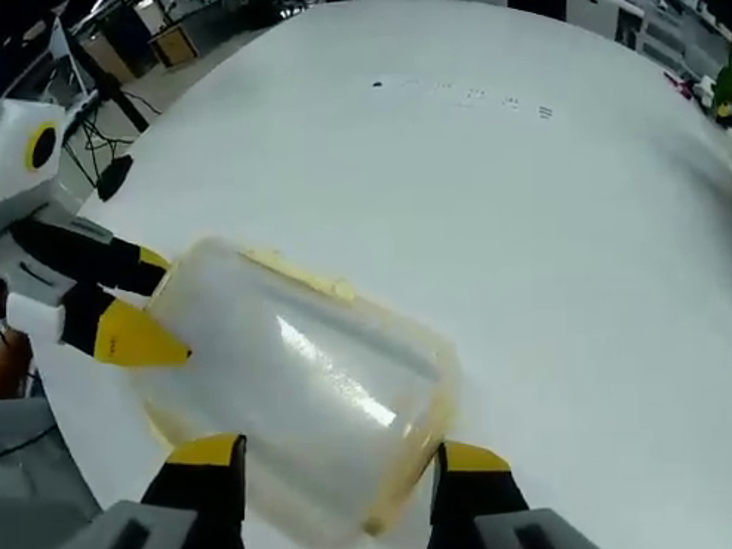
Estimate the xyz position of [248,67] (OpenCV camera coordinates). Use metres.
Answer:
(-0.226, -0.430, 0.502)

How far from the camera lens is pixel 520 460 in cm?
14.9

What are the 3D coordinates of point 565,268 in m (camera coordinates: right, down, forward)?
(0.150, -0.006, 0.200)

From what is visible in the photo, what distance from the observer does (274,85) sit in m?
0.42

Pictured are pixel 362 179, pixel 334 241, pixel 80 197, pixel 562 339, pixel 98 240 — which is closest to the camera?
pixel 98 240

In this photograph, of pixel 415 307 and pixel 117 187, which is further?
pixel 117 187

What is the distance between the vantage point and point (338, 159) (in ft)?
0.96

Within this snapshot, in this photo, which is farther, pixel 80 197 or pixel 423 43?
pixel 80 197

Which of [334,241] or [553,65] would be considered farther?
[553,65]

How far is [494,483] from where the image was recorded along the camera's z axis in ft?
0.23

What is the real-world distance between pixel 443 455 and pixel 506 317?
0.13 m

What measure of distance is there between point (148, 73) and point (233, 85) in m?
5.80

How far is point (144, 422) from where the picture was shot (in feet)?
0.65

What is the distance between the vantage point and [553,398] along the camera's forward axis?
16.2 centimetres

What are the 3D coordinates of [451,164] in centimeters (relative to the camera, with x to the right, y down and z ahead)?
(7.8, -9.9, 26.4)

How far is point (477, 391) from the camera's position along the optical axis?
17.5cm

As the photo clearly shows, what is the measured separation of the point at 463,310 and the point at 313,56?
0.50m

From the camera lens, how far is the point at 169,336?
12.7 centimetres

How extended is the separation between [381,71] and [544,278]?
1.149 feet

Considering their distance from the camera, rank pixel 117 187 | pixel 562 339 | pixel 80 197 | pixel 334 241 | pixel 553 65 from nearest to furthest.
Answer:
pixel 562 339 < pixel 334 241 < pixel 553 65 < pixel 117 187 < pixel 80 197

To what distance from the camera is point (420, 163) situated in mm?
270

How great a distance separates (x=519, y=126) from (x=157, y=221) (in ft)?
1.41

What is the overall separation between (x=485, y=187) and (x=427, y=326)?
0.434 feet
